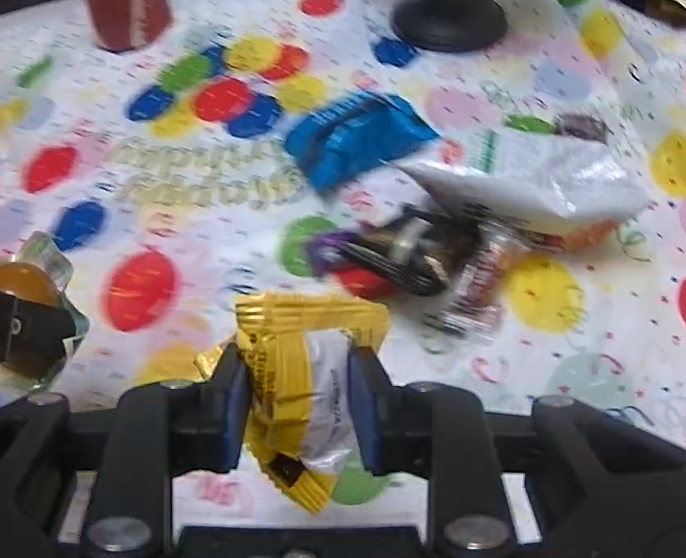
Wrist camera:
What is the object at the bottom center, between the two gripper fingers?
It is a shiny yellow and white wrapped packet.

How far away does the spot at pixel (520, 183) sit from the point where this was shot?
approx. 0.285 m

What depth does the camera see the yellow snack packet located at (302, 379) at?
approx. 0.136 m

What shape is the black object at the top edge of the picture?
It looks round, like a flat disc.

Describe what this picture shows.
A black robotic gripper is around a yellow and white packet above a table with a colorful balloon-patterned birthday cloth, where several other wrapped items are scattered.

